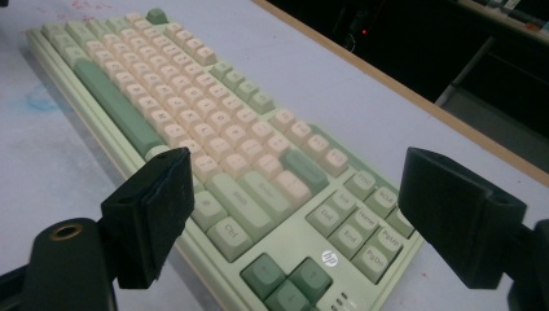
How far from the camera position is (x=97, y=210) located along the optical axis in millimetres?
178

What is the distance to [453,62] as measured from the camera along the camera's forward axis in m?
1.429

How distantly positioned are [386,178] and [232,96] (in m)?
0.146

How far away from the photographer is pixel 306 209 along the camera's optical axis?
191 millimetres

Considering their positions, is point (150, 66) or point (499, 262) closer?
point (499, 262)

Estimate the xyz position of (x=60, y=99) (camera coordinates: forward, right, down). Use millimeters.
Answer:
(237, -181, -48)

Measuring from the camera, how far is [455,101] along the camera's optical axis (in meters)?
1.470

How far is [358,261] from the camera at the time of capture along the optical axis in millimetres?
171

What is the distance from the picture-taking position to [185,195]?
9.1cm

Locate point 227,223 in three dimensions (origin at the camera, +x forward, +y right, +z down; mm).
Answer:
(163, -27, 40)

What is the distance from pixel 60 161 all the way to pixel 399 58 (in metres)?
1.827

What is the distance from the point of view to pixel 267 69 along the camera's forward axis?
375mm

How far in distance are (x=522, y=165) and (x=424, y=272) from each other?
322mm

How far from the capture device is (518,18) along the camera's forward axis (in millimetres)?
1005

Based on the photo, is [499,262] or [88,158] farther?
[88,158]

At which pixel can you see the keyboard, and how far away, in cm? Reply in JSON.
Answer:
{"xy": [214, 130], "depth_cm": 22.2}

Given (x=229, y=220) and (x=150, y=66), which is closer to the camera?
(x=229, y=220)

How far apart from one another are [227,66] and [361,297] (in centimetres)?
22.2
